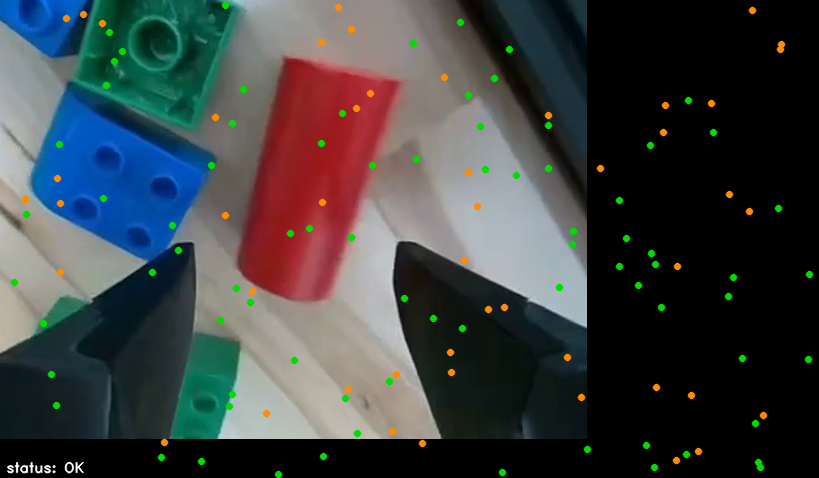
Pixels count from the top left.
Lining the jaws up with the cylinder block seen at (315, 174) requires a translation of 0.5 cm right and 1.8 cm up.
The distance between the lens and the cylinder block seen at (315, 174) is 11.3 cm.
